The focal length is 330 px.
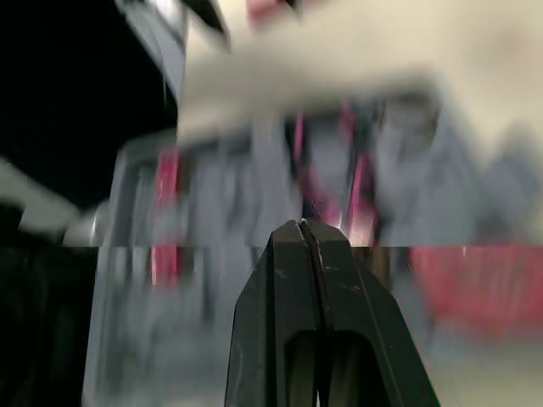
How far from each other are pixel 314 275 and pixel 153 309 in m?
0.167

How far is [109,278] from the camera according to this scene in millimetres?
220

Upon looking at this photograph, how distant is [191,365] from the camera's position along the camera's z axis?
181 mm

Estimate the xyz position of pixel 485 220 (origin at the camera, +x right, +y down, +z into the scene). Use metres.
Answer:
(0.119, 0.009, 0.183)

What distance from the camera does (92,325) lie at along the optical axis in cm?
20.2

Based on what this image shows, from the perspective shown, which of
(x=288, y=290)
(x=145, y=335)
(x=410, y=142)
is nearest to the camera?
(x=288, y=290)

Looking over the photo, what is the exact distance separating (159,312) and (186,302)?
1.8 centimetres

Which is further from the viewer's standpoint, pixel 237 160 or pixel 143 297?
pixel 237 160

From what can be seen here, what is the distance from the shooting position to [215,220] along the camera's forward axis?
0.762 feet

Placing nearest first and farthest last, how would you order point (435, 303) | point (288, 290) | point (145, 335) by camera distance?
1. point (288, 290)
2. point (435, 303)
3. point (145, 335)

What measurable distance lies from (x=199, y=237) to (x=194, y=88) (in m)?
0.175

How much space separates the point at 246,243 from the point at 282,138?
8.7cm

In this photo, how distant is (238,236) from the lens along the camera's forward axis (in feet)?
0.719

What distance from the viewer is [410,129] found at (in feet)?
0.757

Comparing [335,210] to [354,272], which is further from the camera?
[335,210]

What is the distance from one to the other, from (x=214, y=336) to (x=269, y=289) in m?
0.138

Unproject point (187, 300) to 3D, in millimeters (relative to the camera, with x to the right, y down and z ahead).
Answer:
(-52, 59, 202)

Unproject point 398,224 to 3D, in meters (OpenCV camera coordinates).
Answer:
(0.076, 0.012, 0.199)

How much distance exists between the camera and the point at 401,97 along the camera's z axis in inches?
9.40

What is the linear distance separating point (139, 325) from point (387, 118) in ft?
0.708

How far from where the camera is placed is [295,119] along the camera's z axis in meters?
0.253

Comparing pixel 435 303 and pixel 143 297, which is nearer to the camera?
pixel 435 303

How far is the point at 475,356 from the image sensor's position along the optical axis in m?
0.155
